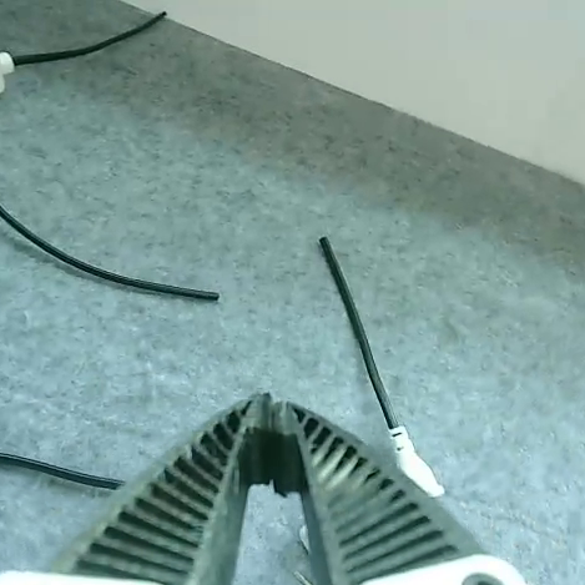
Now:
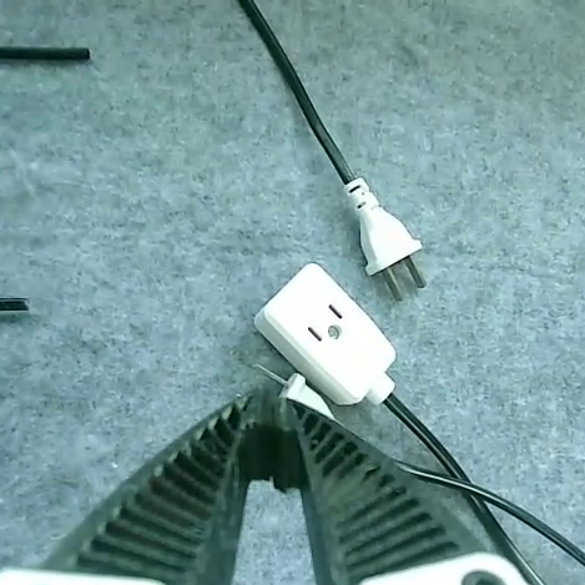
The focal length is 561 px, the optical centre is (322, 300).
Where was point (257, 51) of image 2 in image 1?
[338, 311]
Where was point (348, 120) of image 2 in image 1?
[398, 374]
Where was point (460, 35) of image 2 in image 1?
[493, 320]
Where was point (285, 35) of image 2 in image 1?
[360, 301]
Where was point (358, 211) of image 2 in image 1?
[397, 453]
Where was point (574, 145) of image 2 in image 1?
[577, 422]
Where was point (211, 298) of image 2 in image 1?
[269, 506]
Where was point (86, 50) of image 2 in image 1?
[217, 294]
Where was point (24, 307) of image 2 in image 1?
hidden
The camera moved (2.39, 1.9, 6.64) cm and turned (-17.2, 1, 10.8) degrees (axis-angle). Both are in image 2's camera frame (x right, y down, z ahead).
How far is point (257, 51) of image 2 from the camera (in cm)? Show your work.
In image 1: (338, 311)
Lens distortion: small
Without the rotation = (338, 311) rotated by (17.2, -1, -10.8) degrees = (314, 137)
Parallax in y = 137 - 51 = 86 px
Pixels from centre = 137 - 300 = -163 px
Depth = (focal length * move down - pixels from centre * move ahead) / parallax = (561 * 1.9 - (-163) * 6.64) / 86 = (1065.9 - (-1082.32)) / 86 = 2148.22 / 86 = 25.0 cm
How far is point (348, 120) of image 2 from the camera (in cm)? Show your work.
In image 1: (398, 374)
Lens distortion: small
Without the rotation = (398, 374) rotated by (17.2, -1, -10.8) degrees = (385, 190)
Parallax in y = 190 - 120 = 70 px
Pixels from centre = 190 - 300 = -110 px
Depth = (focal length * move down - pixels from centre * move ahead) / parallax = (561 * 1.9 - (-110) * 6.64) / 70 = (1065.9 - (-730.4)) / 70 = 1796.3 / 70 = 25.7 cm
